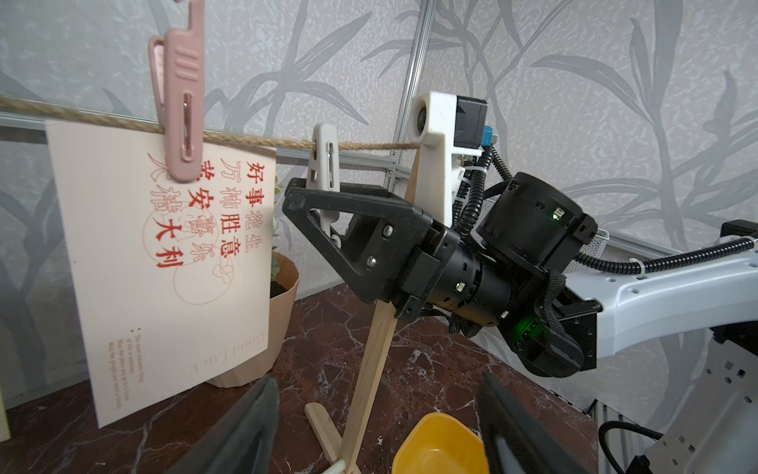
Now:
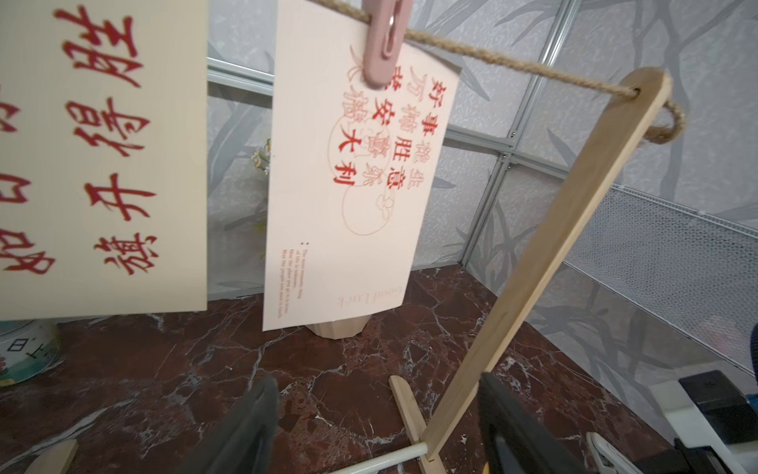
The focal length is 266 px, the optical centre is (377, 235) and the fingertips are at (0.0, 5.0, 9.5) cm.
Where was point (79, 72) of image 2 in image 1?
out of view
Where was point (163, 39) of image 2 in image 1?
out of view
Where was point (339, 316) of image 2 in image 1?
[205, 378]
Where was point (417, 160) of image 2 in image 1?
[250, 227]
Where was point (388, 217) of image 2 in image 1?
[230, 281]
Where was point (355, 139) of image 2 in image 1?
[173, 226]
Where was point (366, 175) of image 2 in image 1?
[195, 253]
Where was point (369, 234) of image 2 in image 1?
[212, 300]
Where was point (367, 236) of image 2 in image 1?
[209, 302]
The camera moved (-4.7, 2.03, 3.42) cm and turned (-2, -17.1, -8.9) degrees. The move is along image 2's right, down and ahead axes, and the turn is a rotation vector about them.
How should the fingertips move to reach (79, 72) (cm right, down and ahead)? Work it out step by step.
Match in image 1: out of view, so can't triangulate
Estimated depth ≈ 8.7 cm
Right of the camera ≈ -9.8 cm
Down from the camera ≈ -5.0 cm
Offset = (right, down, depth) − fingertips = (-9.8, -5.0, 8.7) − (0.0, 5.0, 9.5) = (-9.8, -10.0, -0.8) cm
Between the fingers? no
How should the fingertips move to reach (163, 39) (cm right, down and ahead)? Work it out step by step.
Match in image 1: out of view, so can't triangulate
Estimated depth ≈ 9.0 cm
Right of the camera ≈ -7.3 cm
Down from the camera ≈ -6.3 cm
Offset = (right, down, depth) − fingertips = (-7.3, -6.3, 9.0) − (0.0, 5.0, 9.5) = (-7.3, -11.3, -0.5) cm
Between the fingers? no
